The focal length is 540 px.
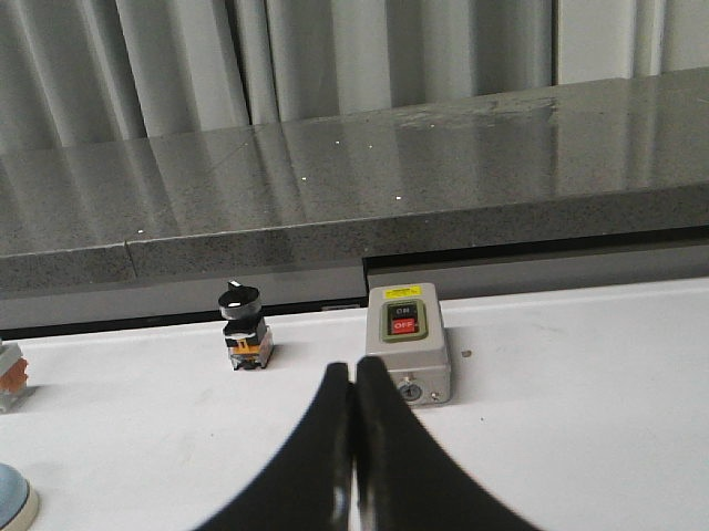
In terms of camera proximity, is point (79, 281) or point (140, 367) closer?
point (140, 367)

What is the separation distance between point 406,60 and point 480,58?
0.140 metres

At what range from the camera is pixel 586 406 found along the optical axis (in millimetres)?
371

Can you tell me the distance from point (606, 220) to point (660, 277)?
86 millimetres

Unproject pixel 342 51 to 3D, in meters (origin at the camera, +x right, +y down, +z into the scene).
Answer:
(-0.016, -0.395, 1.074)

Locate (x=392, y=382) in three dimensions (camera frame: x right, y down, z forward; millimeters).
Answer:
(8, 23, 98)

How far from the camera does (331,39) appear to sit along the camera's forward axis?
3.510 feet

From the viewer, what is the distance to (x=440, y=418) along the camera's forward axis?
38.0 centimetres

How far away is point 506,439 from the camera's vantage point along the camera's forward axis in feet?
1.158

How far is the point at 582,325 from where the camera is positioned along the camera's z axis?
0.459 meters

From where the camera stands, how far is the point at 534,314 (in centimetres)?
48.5

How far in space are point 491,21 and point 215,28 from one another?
51.1cm

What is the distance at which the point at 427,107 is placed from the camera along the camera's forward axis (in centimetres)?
101.8

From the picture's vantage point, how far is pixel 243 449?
1.248ft

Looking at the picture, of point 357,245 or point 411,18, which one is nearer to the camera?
point 357,245

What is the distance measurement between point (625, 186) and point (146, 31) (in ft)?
3.028

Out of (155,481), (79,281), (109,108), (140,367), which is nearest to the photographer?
(155,481)

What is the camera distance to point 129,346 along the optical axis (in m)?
0.534

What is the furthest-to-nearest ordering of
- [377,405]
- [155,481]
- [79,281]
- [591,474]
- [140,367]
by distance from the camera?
[79,281]
[140,367]
[155,481]
[591,474]
[377,405]

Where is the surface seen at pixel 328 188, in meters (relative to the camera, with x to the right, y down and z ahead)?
(-0.025, -0.071, 0.605)

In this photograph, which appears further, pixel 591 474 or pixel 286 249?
pixel 286 249

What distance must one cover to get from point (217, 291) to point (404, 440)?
1.599ft

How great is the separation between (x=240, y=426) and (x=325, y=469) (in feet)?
1.160
